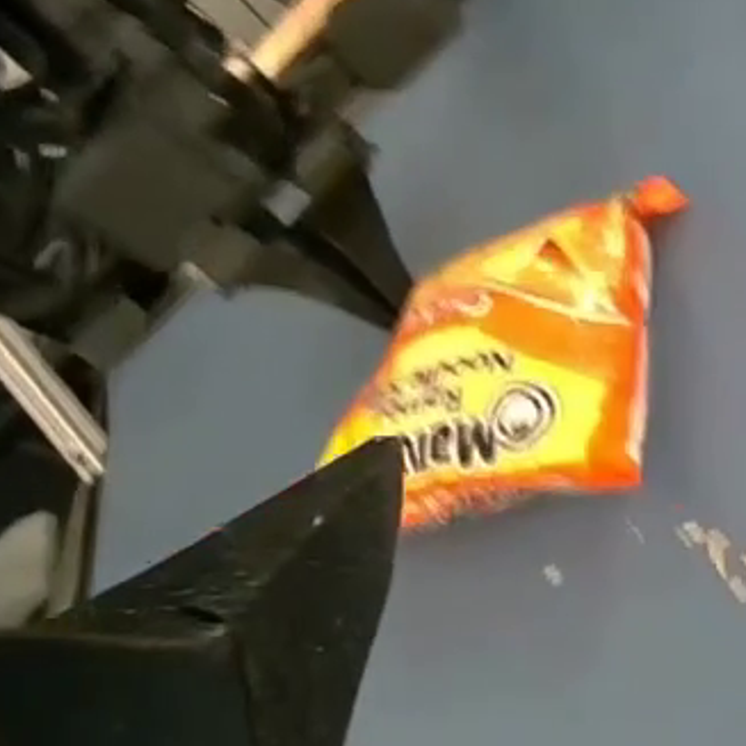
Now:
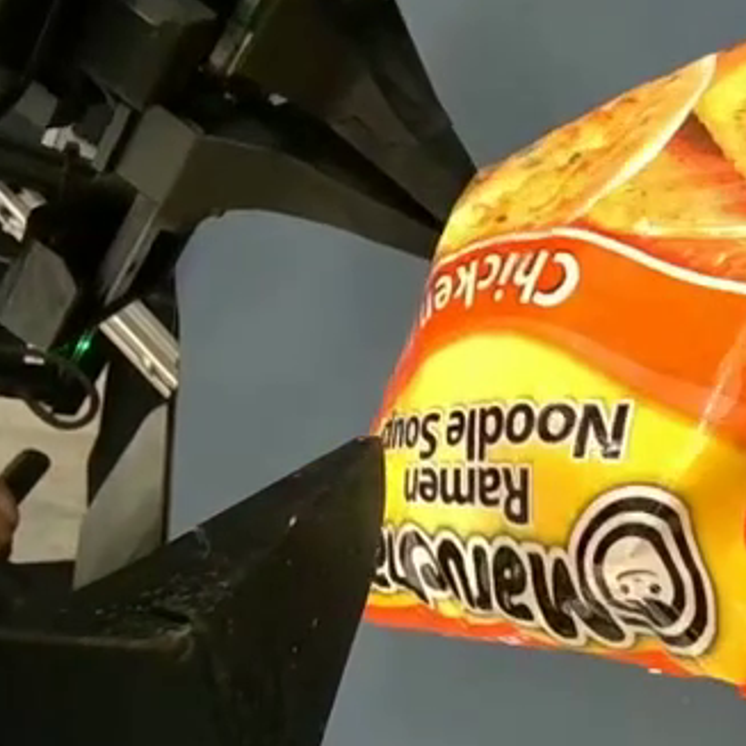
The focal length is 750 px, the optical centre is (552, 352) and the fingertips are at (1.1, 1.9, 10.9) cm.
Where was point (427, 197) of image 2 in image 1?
[385, 288]
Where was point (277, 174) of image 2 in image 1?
[300, 269]
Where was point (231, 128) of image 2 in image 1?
[277, 241]
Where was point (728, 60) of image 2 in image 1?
[561, 214]
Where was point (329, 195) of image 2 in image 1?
[329, 283]
